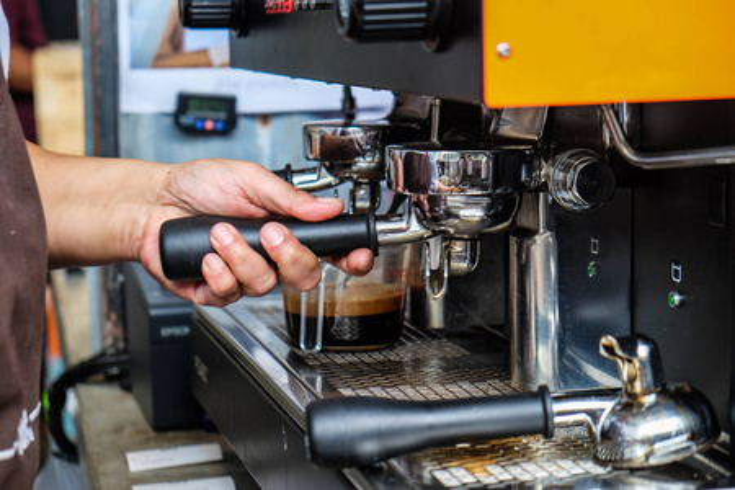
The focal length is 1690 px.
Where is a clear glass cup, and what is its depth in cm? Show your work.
Pixel: (351, 306)
Endpoints: (289, 334), (407, 278)
Size in the image = √((407 - 289)² + (334 - 278)²) = 131 px
Real size ≈ 7.5 cm
Depth = focal length × real size / size in the image = 1690 × 7.5 / 131 = 96.8 cm
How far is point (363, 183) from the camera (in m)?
0.981
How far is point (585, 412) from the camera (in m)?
0.779
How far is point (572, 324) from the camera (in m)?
0.862
